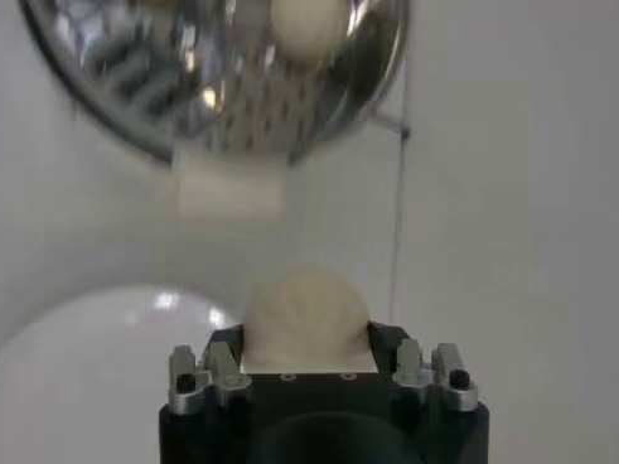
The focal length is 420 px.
Which is further into the scene, the spot at <77, 139> or the spot at <496, 218>?
A: the spot at <496, 218> B: the spot at <77, 139>
A
How far back from the lens is the spot at <124, 136>?
A: 11.5 centimeters B: 49.5 centimeters C: 18.7 centimeters D: 30.4 centimeters
D
Check: the spot at <33, 155> nearer than 18 centimeters to camera?
A: Yes B: No
B
